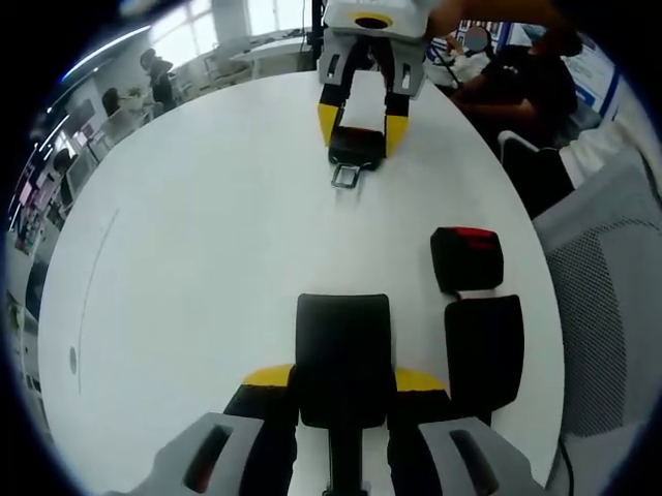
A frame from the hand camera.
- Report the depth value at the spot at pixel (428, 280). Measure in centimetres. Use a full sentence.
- From the viewpoint of this photo, the spot at pixel (428, 280) is 14.7 centimetres away.
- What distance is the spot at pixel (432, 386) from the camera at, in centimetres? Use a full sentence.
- Looking through the camera, the spot at pixel (432, 386) is about 7.7 centimetres away.
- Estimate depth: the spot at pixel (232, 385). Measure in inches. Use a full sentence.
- The estimated depth of the spot at pixel (232, 385) from the camera is 4.5 inches.
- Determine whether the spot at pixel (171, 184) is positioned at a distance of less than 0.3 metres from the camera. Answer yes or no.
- Yes.
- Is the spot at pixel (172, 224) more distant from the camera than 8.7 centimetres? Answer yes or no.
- Yes.
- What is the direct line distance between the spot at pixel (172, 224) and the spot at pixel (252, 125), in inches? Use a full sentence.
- From the spot at pixel (172, 224) to the spot at pixel (252, 125) it is 6.8 inches.
